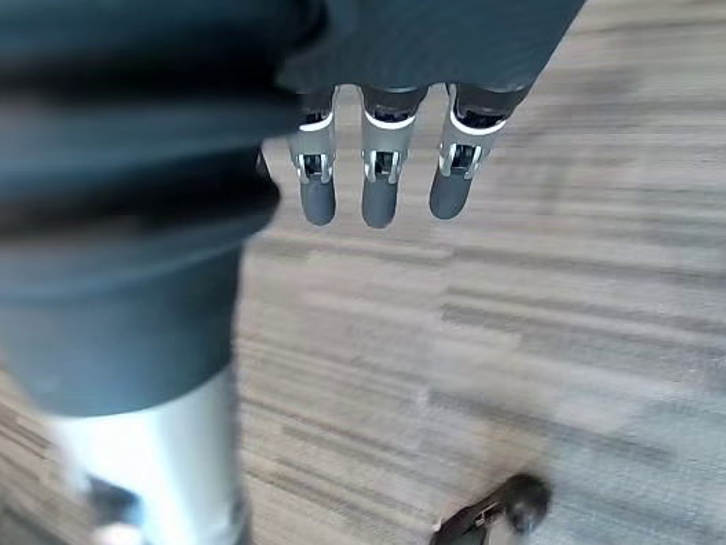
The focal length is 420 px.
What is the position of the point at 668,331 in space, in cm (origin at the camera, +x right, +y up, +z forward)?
(35.8, -7.0, 50.4)

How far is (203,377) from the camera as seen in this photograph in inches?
3.05

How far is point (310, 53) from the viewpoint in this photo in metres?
0.065

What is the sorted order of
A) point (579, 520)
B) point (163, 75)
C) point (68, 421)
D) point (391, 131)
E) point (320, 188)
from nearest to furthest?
1. point (163, 75)
2. point (68, 421)
3. point (391, 131)
4. point (320, 188)
5. point (579, 520)

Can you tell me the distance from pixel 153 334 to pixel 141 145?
32 mm

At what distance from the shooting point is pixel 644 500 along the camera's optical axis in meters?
0.490

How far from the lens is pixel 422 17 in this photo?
0.064 meters

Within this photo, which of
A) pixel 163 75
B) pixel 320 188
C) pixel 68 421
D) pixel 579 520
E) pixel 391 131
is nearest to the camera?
pixel 163 75

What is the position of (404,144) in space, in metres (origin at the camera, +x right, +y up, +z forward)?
(0.014, 0.043, 0.143)

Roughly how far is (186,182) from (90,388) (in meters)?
0.040

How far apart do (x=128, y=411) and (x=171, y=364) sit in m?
0.012

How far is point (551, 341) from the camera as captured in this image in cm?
55.1

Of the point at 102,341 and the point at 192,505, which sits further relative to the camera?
the point at 192,505

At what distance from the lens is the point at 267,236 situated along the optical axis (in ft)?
2.430

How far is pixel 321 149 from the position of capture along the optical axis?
5.71 inches

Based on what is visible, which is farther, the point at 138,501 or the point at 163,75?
the point at 138,501

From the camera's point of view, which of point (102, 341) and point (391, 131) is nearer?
point (102, 341)

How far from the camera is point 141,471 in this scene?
0.080 meters

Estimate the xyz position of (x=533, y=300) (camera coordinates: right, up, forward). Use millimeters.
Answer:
(227, -38, 566)

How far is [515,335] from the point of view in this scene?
57.0 cm

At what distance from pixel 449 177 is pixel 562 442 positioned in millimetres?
507
